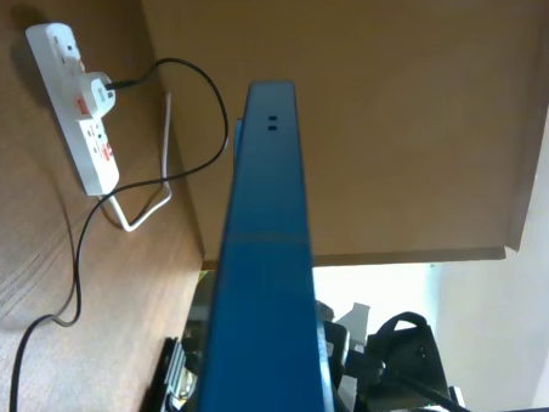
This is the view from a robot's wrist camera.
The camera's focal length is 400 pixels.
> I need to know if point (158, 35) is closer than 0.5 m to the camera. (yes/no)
No
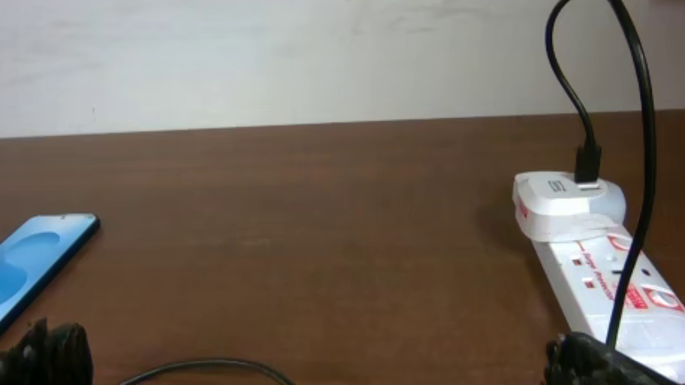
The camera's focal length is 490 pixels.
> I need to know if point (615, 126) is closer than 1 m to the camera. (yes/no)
Yes
